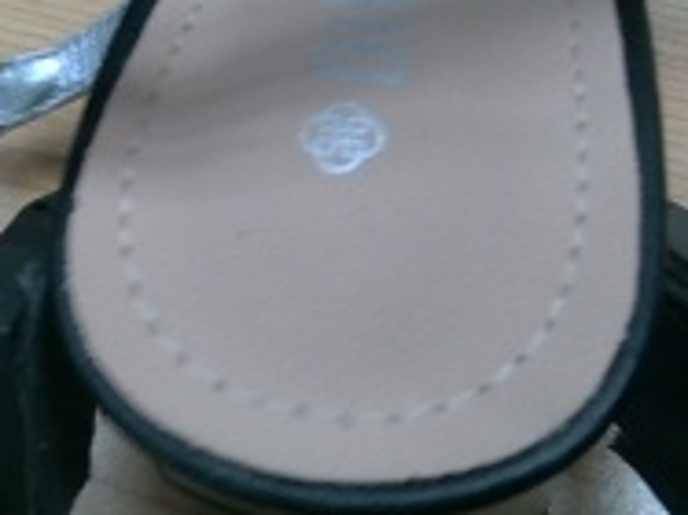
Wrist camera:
From the viewpoint of this photo, the insole @ (362,174) is 6.7 cm away.
From the viewpoint of this photo, the point at (417,1) is 7.5 cm away.
From the viewpoint of this photo, the point at (266,329) is 6.1 cm away.
From the viewpoint of this photo, the point at (391,354) is 6.0 cm away.
From the viewpoint of this photo, the point at (259,148) is 6.8 cm away.
From the viewpoint of this photo, the point at (222,196) is 6.6 cm away.
